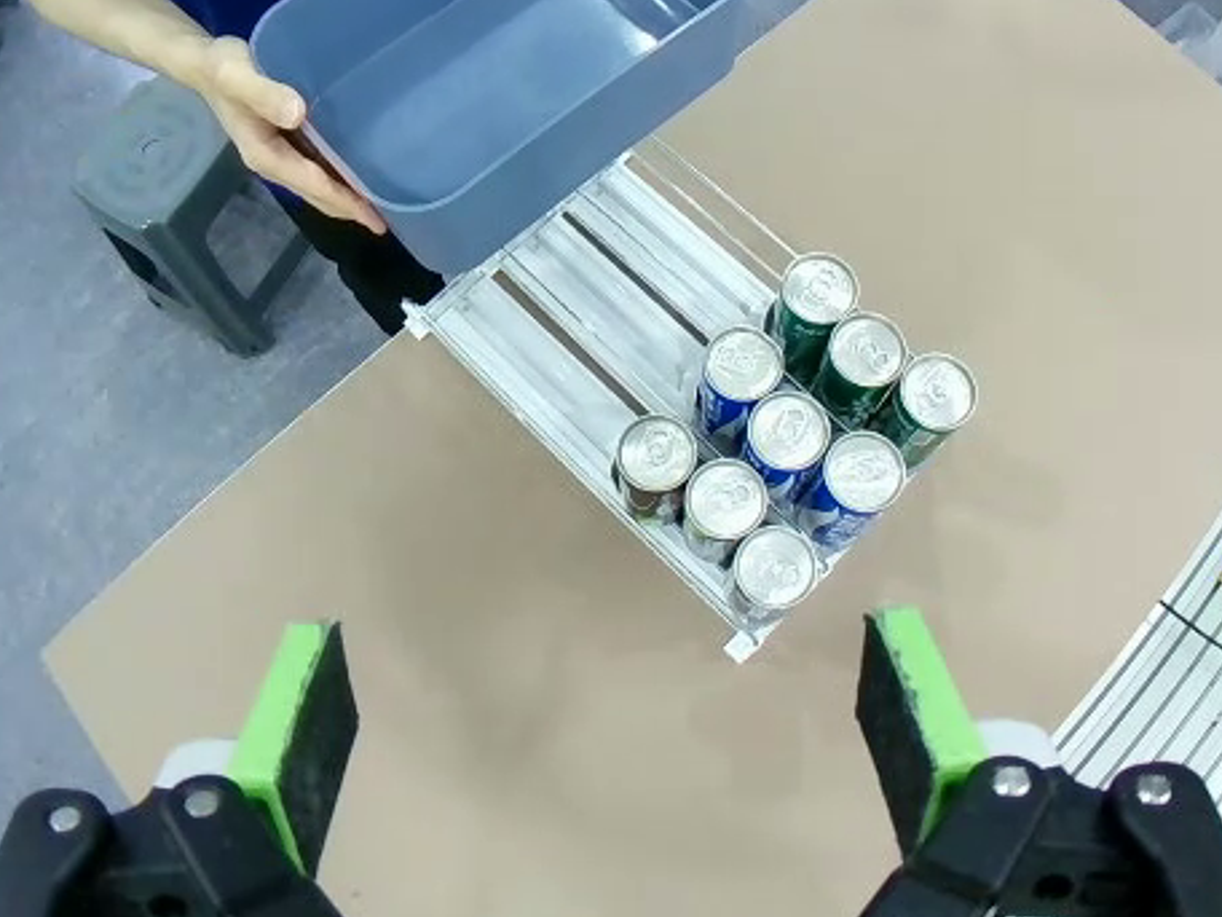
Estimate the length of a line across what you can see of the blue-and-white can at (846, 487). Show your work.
True span ≈ 4.7 cm
Edges: (823, 464), (876, 517)
Apparent span = √((876 - 823)² + (517 - 464)²) = 75 px
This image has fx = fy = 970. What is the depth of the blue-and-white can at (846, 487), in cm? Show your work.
Distance from the camera = focal length × true span / apparent span = 970 × 4.7 / 75 = 60.8 cm
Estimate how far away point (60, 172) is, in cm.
195.0
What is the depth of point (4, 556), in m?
1.608
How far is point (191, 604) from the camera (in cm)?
70.9
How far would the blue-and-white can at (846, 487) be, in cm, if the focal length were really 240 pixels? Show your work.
Distance from the camera = focal length × true span / apparent span = 240 × 4.7 / 75 = 15.0 cm
